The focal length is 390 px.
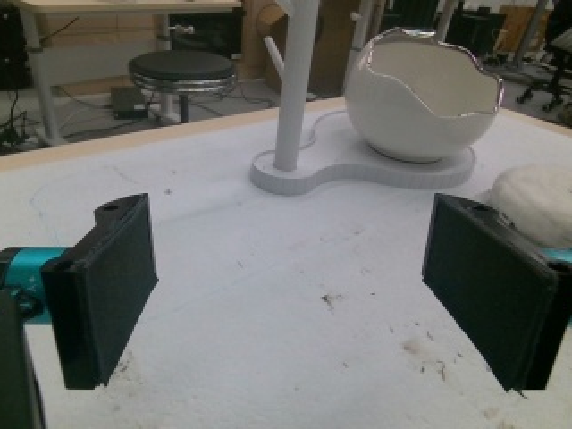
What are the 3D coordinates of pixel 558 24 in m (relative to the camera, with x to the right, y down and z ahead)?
(2.011, -1.411, 3.023)

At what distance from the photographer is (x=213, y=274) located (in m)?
0.24

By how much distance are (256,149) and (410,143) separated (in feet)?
0.48

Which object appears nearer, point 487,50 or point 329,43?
point 329,43

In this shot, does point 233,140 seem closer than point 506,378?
No

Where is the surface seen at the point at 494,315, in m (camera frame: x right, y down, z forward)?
(0.043, 0.021, 0.084)

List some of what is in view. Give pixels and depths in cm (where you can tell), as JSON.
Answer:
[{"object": "smooth white stand", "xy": [360, 165], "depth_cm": 35.9}, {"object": "glossy eggshell-shaped bowl", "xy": [422, 99]}]

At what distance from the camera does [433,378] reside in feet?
0.65

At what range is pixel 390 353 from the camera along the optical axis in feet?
0.68

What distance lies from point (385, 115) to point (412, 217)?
9.0 cm

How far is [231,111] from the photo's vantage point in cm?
231.9

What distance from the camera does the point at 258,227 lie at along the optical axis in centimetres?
28.5

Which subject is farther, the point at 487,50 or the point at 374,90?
the point at 487,50

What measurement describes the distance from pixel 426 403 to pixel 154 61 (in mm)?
1155

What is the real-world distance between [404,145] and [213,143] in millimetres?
185

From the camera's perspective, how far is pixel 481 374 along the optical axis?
0.20 metres

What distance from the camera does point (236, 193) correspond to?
32.0cm

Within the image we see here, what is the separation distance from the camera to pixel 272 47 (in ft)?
1.06
